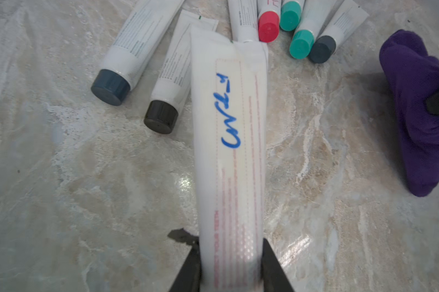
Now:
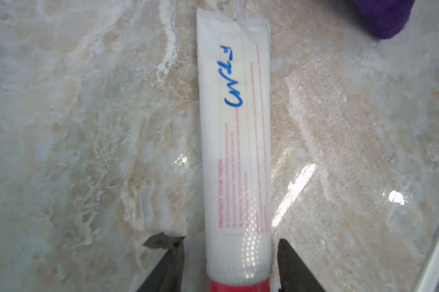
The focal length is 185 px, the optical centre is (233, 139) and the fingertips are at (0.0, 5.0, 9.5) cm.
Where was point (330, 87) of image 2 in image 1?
[382, 221]
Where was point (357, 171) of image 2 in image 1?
[389, 279]
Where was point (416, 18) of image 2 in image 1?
[436, 197]
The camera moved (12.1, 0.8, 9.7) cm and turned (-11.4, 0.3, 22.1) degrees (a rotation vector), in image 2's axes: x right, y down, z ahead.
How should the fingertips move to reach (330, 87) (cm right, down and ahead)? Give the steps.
Same point in image 1: (382, 221)
Lens distortion: small
Corrected for the turn = (382, 221) rotated by (11.4, -0.3, -22.1) degrees = (388, 123)
Disparity in x = 388 - 330 = 58 px
Pixels from centre = 388 - 233 = 155 px
Depth = (focal length * move right - pixels from centre * move ahead) / disparity = (185 * 12.1 - 155 * 9.7) / 58 = (2238.5 - 1503.5) / 58 = 735 / 58 = 12.7 cm
Right of the camera ≈ 6.6 cm
Down from the camera ≈ -3.4 cm
Offset = (right, down, depth) - fingertips = (6.6, -3.4, 12.7) - (0.0, 5.0, 9.5) = (6.6, -8.4, 3.2) cm
Between the fingers? no
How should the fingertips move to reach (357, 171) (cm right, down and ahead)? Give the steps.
Same point in image 1: (389, 279)
Lens distortion: small
Corrected for the turn = (389, 279) rotated by (11.4, -0.3, -22.1) degrees = (405, 169)
Disparity in x = 405 - 357 = 48 px
Pixels from centre = 405 - 233 = 172 px
Depth = (focal length * move right - pixels from centre * move ahead) / disparity = (185 * 12.1 - 172 * 9.7) / 48 = (2238.5 - 1668.4) / 48 = 570.1 / 48 = 11.9 cm
Right of the camera = (x - centre x) * depth / focal length = (357 - 233) * 11.9 / 185 = 8.0 cm
Down from the camera = (y - centre y) * depth / focal length = (171 - 139) * 11.9 / 185 = 2.1 cm
Offset = (right, down, depth) - fingertips = (8.0, 2.1, 11.9) - (0.0, 5.0, 9.5) = (8.0, -2.9, 2.4) cm
Between the fingers? no
